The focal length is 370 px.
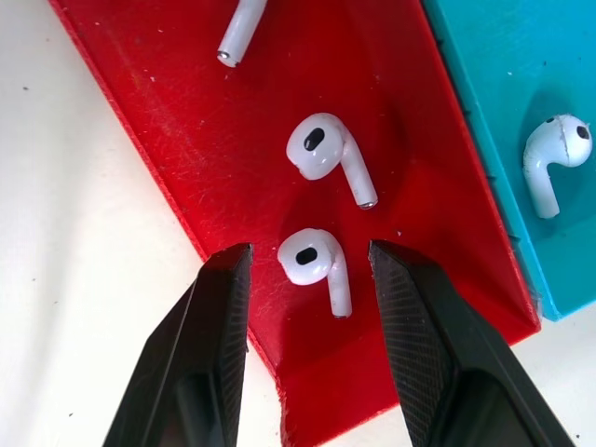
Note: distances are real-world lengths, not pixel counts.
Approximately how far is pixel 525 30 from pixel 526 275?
91 mm

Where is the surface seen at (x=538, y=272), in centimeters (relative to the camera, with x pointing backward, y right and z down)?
(-11.5, 7.8, 1.6)

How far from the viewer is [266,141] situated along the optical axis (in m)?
0.131

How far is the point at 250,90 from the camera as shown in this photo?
127 mm

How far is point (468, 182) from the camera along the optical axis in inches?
4.45

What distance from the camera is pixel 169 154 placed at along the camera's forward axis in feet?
0.423

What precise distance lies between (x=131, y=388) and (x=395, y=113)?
118 mm

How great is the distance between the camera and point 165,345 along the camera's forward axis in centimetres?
6.4

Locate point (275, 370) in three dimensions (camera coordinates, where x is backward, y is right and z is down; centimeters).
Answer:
(-14.6, -0.7, 5.9)

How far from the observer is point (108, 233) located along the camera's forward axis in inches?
5.44

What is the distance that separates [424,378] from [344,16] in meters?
0.115

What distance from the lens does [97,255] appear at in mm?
140

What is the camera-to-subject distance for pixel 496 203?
0.365 ft

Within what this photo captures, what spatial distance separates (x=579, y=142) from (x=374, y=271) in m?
0.092

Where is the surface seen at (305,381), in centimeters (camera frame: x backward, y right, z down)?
(-13.9, 0.5, 6.0)

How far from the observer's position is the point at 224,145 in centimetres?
13.0

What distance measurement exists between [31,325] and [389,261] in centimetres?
14.1
